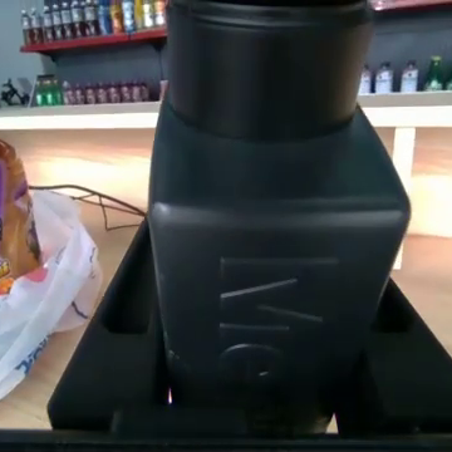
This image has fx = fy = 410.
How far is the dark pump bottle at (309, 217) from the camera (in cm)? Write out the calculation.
Physical span ≈ 3.4 cm
Endpoints: (148, 217), (408, 217)
Span in the image = 408 - 148 = 260 px
Depth = focal length × physical span / span in the image = 410 × 3.4 / 260 = 5.4 cm
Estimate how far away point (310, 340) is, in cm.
6.7
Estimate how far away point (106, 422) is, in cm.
6.4
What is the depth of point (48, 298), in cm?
34.5
